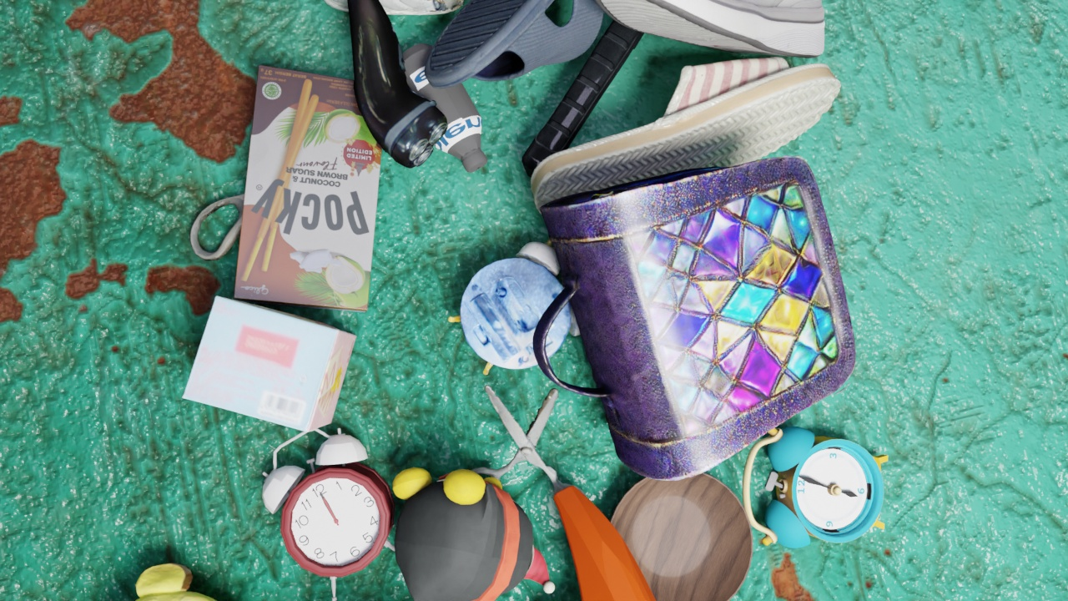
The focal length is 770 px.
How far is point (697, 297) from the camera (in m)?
0.51
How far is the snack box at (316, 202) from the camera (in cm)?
62.2
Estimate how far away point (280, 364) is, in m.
0.55
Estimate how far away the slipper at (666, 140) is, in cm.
62.4
